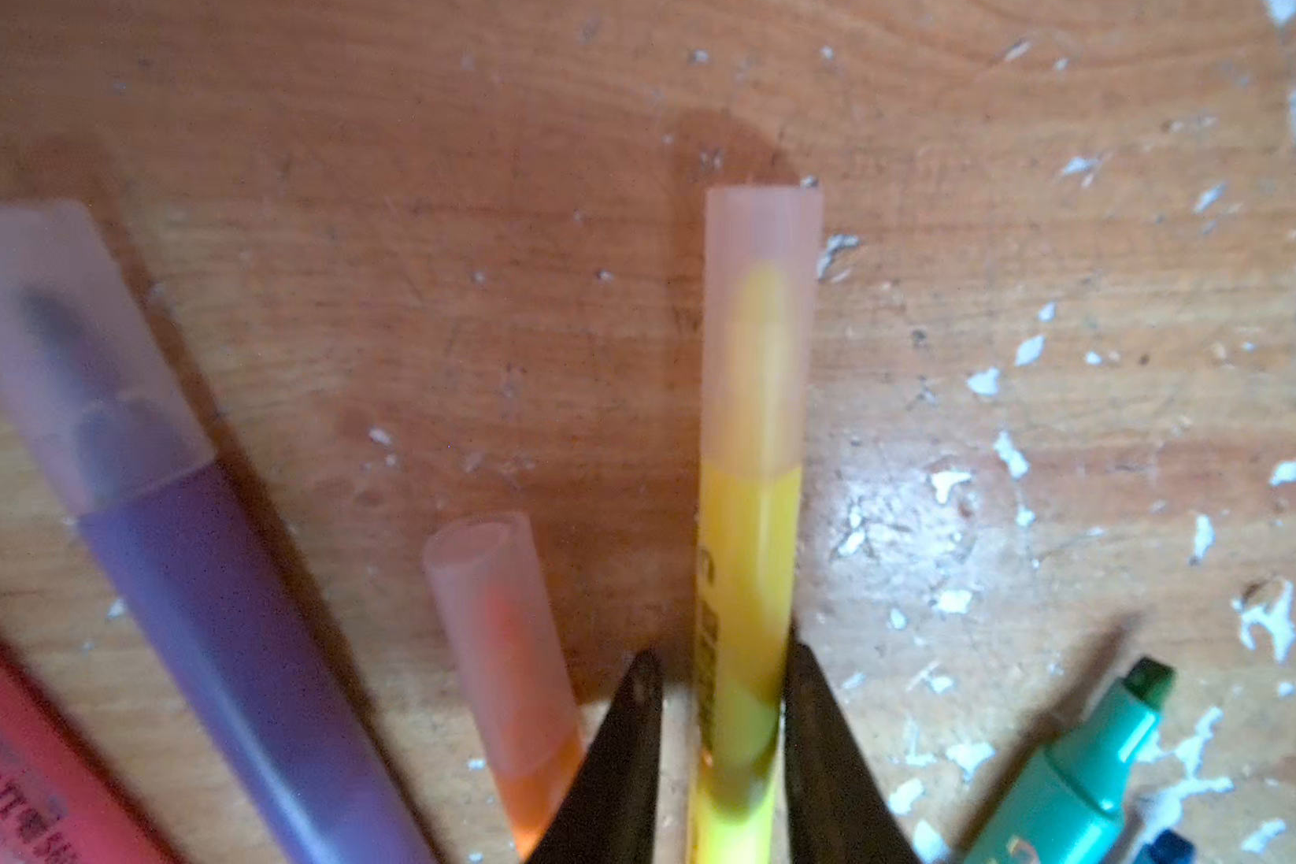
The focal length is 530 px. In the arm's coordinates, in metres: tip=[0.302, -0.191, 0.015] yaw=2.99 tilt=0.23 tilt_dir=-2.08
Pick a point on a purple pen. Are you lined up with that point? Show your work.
Purple pen: pixel (229, 615)
Going straight down, the gripper lands at: (708, 675)
Offset right in the image ≈ -0.070 m
Offset up in the image ≈ 0.023 m
Image right, in the arm's axes = (cos(yaw), sin(yaw)) = (cos(2.99), sin(2.99)) = (-0.989, 0.151)
Image up, in the arm's axes = (-sin(yaw), cos(yaw)) = (-0.151, -0.989)
Move = offset right × image right + offset up × image up = -0.070 × (-0.989, 0.151) + 0.023 × (-0.151, -0.989) = (0.066, -0.033) m
New position = tip + move = (0.302, -0.191) + (0.066, -0.033) = (0.368, -0.224) m
Length of the move = √(0.066² + (-0.033)²) = 0.074 m
Lined up (within 0.02 m)? 0.074 ≥ 0.02, so no
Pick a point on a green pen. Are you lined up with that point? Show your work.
Green pen: pixel (1088, 770)
Going straight down, the gripper lands at: (708, 675)
Offset right in the image ≈ 0.068 m
Offset up in the image ≈ -0.017 m
Image right, in the arm's axes = (cos(yaw), sin(yaw)) = (cos(2.99), sin(2.99)) = (-0.989, 0.151)
Image up, in the arm's axes = (-sin(yaw), cos(yaw)) = (-0.151, -0.989)
Move = offset right × image right + offset up × image up = 0.068 × (-0.989, 0.151) + (-0.017) × (-0.151, -0.989) = (-0.065, 0.027) m
New position = tip + move = (0.302, -0.191) + (-0.065, 0.027) = (0.237, -0.164) m
Length of the move = √((-0.065)² + 0.027²) = 0.070 m
Lined up (within 0.02 m)? 0.070 ≥ 0.02, so no
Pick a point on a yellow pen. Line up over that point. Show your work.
Yellow pen: pixel (748, 572)
Going straight down, the gripper lands at: (708, 675)
Offset right in the image ≈ 0.005 m
Offset up in the image ≈ 0.028 m
Image right, in the arm's axes = (cos(yaw), sin(yaw)) = (cos(2.99), sin(2.99)) = (-0.989, 0.151)
Image up, in the arm's axes = (-sin(yaw), cos(yaw)) = (-0.151, -0.989)
Move = offset right × image right + offset up × image up = 0.005 × (-0.989, 0.151) + 0.028 × (-0.151, -0.989) = (-0.009, -0.027) m
New position = tip + move = (0.302, -0.191) + (-0.009, -0.027) = (0.293, -0.218) m
Length of the move = √((-0.009)² + (-0.027)²) = 0.028 m
Lined up already (within 0.02 m)? 0.028 ≥ 0.02, so no
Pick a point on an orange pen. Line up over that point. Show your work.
Orange pen: pixel (536, 791)
Going straight down, the gripper lands at: (708, 675)
Offset right in the image ≈ -0.029 m
Offset up in the image ≈ -0.009 m
Image right, in the arm's axes = (cos(yaw), sin(yaw)) = (cos(2.99), sin(2.99)) = (-0.989, 0.151)
Image up, in the arm's axes = (-sin(yaw), cos(yaw)) = (-0.151, -0.989)
Move = offset right × image right + offset up × image up = -0.029 × (-0.989, 0.151) + (-0.009) × (-0.151, -0.989) = (0.030, 0.005) m
New position = tip + move = (0.302, -0.191) + (0.030, 0.005) = (0.332, -0.186) m
Length of the move = √(0.030² + 0.005²) = 0.030 m
Lined up already (within 0.02 m)? 0.030 ≥ 0.02, so no
